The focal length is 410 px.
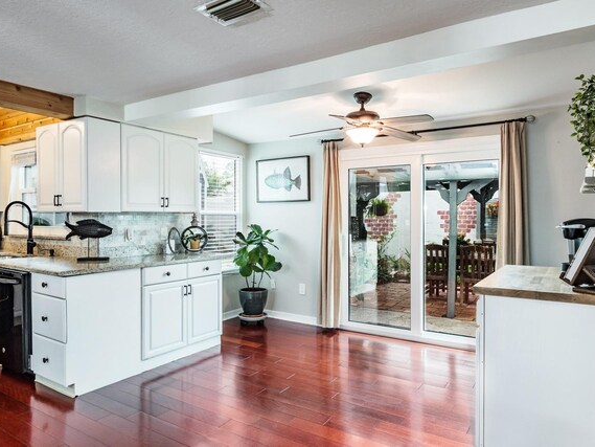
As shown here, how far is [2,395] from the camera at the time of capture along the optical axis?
9.97 ft

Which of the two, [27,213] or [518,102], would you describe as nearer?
[518,102]

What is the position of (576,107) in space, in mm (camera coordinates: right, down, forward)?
(1384, -575, 2034)

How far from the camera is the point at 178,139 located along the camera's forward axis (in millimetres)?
4236

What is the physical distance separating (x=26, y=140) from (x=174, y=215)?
168 cm

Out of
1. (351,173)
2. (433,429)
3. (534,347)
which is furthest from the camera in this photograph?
(351,173)

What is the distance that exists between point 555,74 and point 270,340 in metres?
3.47

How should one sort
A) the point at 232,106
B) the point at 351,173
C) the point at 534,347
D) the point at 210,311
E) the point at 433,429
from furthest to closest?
the point at 351,173
the point at 210,311
the point at 232,106
the point at 433,429
the point at 534,347

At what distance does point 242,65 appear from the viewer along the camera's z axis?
2752 mm

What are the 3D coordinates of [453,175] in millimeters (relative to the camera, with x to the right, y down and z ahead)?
(1594, -492, 4212)

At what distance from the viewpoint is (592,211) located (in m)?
3.49

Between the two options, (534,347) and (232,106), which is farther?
(232,106)

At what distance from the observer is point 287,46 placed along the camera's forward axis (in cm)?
244

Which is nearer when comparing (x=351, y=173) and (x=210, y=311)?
(x=210, y=311)

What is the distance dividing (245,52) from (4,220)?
363cm

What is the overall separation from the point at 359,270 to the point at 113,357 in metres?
2.75

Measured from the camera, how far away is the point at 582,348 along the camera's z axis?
1880mm

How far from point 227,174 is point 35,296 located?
2692 millimetres

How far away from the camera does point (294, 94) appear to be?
9.34ft

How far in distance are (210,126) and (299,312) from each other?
2.46 metres

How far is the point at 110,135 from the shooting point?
3.70m

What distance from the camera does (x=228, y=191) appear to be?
5388mm

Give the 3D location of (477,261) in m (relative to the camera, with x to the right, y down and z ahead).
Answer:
(1.79, 0.38, 4.10)
